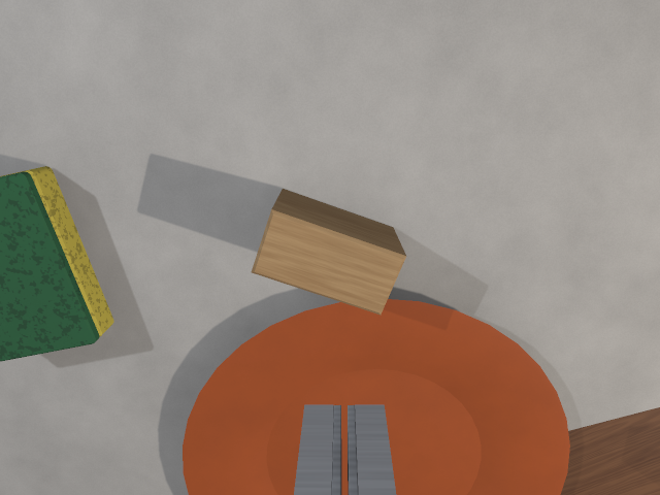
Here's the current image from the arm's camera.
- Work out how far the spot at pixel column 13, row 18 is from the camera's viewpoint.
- roughly 0.218 m
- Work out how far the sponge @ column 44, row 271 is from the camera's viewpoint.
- roughly 0.234 m
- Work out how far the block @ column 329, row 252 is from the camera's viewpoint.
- roughly 0.204 m
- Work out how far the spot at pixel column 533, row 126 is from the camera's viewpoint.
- roughly 0.234 m
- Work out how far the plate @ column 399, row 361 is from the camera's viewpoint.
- roughly 0.272 m
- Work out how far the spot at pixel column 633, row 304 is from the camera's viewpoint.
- roughly 0.267 m
